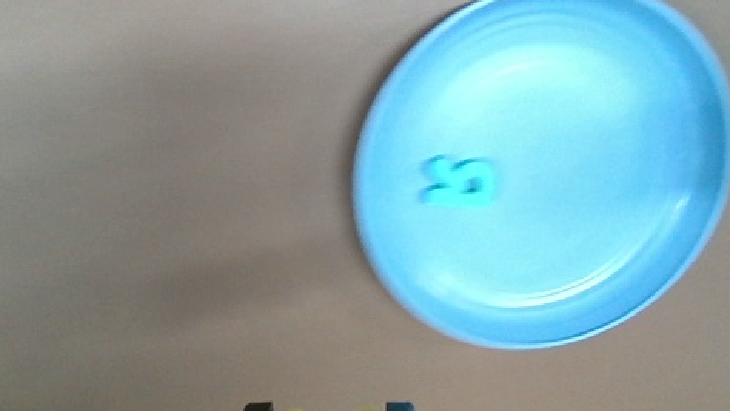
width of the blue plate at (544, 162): 20 cm
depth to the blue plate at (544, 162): 32 cm
